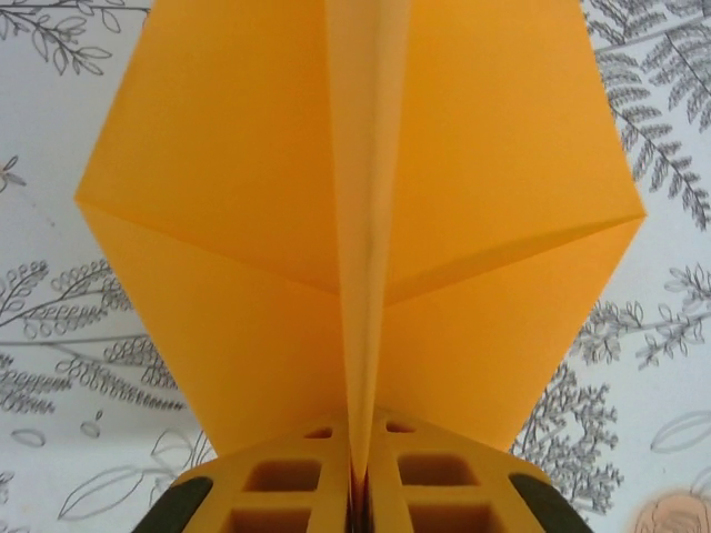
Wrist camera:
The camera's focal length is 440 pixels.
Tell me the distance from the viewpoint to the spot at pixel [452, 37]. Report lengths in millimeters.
81 millimeters
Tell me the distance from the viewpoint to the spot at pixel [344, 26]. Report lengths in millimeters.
84 millimeters
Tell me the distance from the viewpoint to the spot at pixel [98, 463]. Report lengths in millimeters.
102 millimeters
